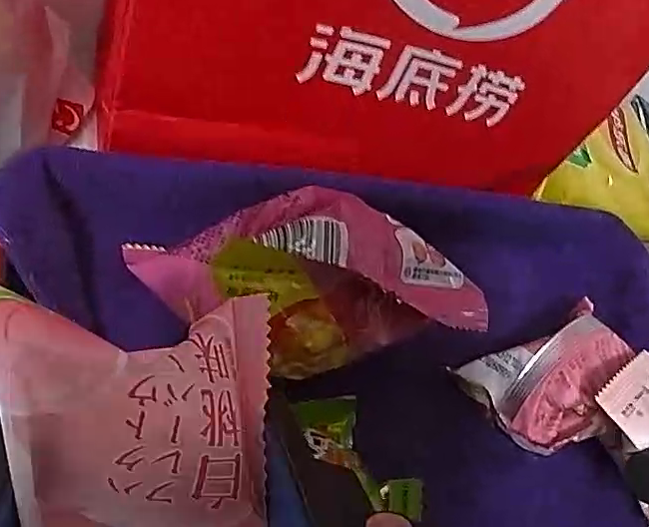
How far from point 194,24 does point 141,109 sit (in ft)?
0.143

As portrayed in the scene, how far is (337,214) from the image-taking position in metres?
0.197

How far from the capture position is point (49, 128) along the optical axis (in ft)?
0.787

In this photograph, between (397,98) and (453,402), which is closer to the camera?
(397,98)

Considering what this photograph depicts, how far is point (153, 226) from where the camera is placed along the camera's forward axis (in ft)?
0.777

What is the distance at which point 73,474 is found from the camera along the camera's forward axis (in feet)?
0.291

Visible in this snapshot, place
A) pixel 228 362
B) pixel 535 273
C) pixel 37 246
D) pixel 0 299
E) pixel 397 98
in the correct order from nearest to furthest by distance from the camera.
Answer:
pixel 0 299 < pixel 228 362 < pixel 37 246 < pixel 397 98 < pixel 535 273

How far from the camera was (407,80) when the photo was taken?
0.754 feet

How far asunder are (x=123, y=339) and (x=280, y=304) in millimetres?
69

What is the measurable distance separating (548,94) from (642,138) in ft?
0.710

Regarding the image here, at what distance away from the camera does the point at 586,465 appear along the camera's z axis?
0.902 ft

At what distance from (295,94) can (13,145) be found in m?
0.110

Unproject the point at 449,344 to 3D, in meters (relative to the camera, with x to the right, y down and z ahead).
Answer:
(0.058, 0.036, 0.276)

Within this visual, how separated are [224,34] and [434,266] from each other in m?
0.107

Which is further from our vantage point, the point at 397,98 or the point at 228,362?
the point at 397,98

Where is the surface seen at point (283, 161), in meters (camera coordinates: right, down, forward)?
(-0.016, -0.042, 0.252)

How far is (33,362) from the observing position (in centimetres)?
8.8

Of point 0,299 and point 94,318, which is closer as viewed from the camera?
point 0,299

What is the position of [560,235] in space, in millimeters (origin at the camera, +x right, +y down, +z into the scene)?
(134, -15, 327)

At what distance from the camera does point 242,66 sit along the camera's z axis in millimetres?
210

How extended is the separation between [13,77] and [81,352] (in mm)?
151

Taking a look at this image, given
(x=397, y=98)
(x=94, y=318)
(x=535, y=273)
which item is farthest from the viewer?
(x=535, y=273)

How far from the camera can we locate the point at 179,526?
101 mm
